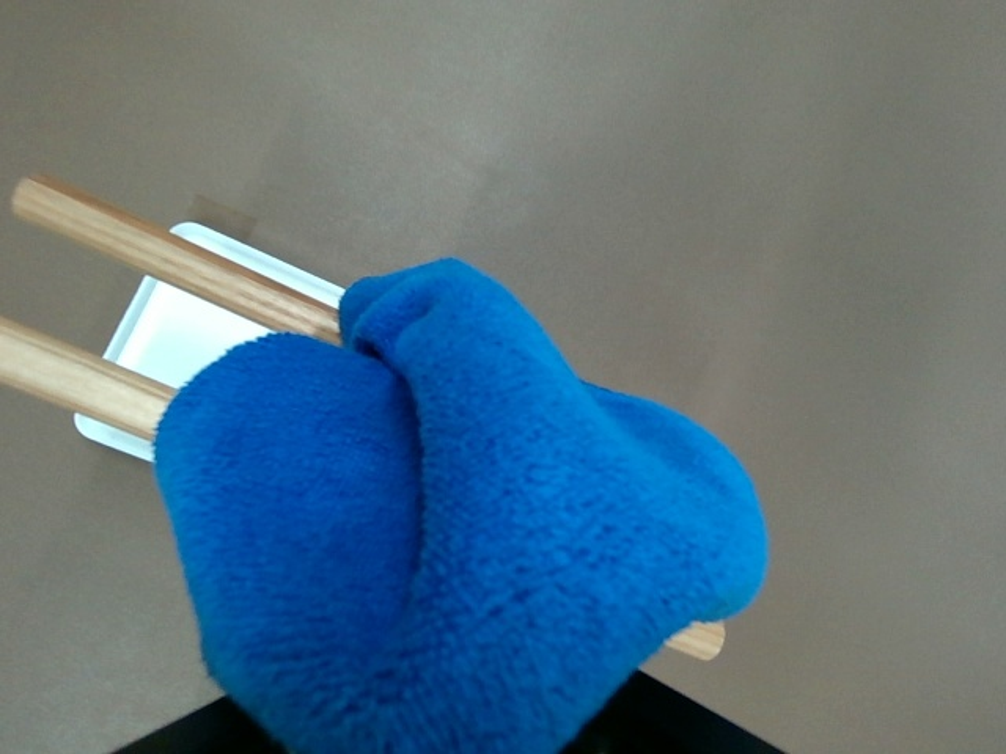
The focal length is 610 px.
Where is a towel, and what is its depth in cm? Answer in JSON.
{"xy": [456, 534], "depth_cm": 6.7}
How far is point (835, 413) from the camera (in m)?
0.344
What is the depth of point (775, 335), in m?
0.340
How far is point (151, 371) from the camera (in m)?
0.268
